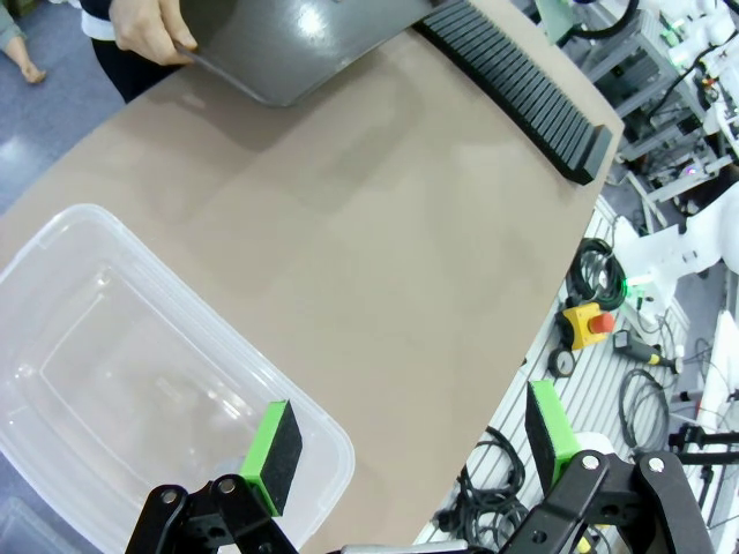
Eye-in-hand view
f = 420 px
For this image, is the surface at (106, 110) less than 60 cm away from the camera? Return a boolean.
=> false
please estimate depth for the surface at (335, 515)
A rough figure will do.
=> The surface at (335, 515) sits about 0.40 m away.
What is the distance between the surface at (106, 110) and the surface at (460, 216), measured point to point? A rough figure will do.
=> Straight line: 1.45 m.
